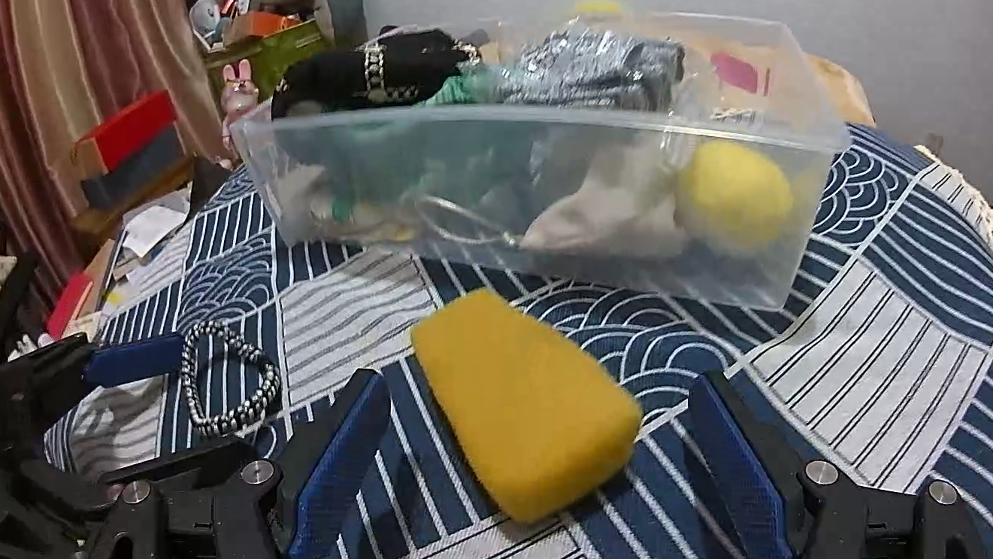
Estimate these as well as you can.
> If the yellow ball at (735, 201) stays put and the yellow sponge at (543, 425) is nudged so they separate, which way is the yellow sponge nudged, left or right, as the camera sees it?
left
> Approaching the yellow ball to sweep it over to the yellow sponge: come at it from the left or right, in camera terms?
right
